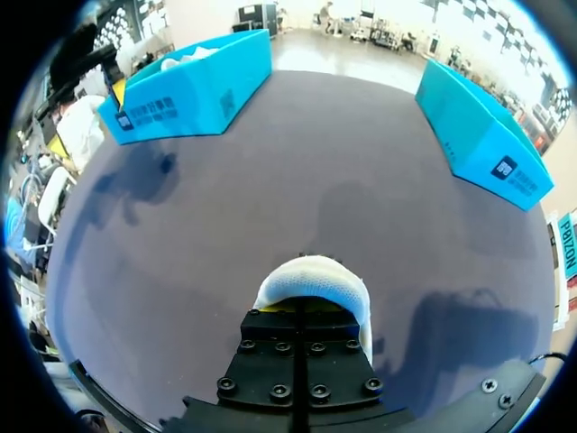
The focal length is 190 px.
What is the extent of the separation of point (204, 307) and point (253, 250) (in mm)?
82

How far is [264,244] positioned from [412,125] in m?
0.366

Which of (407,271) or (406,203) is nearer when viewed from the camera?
(407,271)

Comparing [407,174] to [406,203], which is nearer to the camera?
[406,203]

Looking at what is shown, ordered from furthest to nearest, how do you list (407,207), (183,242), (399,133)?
1. (399,133)
2. (407,207)
3. (183,242)

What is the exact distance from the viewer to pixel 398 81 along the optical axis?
443mm

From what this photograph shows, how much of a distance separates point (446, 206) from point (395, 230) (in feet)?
0.372

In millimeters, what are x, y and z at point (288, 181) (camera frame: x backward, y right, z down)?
(-231, -16, -50)

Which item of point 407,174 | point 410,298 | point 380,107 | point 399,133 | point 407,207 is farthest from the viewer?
point 380,107

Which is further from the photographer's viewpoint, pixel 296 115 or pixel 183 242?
pixel 296 115

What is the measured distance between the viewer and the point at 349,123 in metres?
0.292

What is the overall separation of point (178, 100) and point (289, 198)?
245mm

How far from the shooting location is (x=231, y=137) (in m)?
0.271

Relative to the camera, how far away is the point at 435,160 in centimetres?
26.5

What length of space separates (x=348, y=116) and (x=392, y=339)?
347mm

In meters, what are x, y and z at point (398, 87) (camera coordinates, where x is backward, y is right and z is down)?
(-0.408, 0.293, -0.401)

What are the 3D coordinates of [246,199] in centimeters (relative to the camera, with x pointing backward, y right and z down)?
(-21.9, -6.5, -2.6)

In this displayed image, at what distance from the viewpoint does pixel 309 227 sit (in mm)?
204

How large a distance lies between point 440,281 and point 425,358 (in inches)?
3.71

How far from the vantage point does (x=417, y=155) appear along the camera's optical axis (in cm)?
26.5

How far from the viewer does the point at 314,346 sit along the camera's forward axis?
0.065 meters

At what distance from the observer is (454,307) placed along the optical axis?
0.160 metres

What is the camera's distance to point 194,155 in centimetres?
25.5
